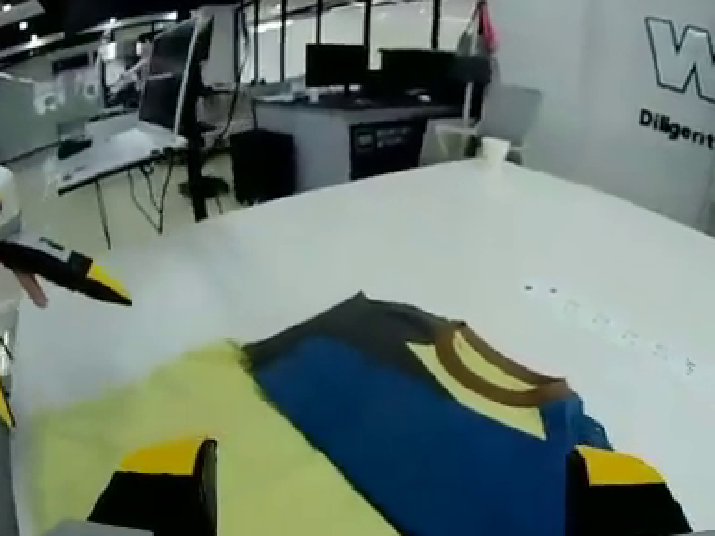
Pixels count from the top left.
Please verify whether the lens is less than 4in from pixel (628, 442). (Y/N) N.
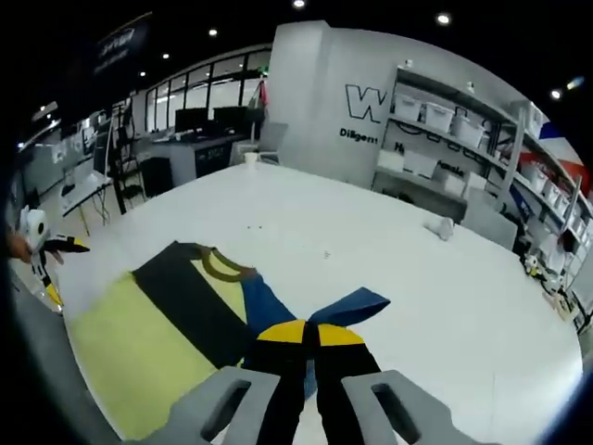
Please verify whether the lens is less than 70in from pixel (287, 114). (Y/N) N.
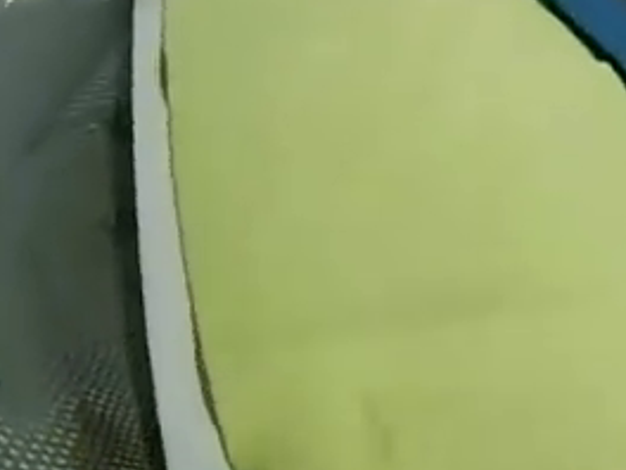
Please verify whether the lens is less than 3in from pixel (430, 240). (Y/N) N.
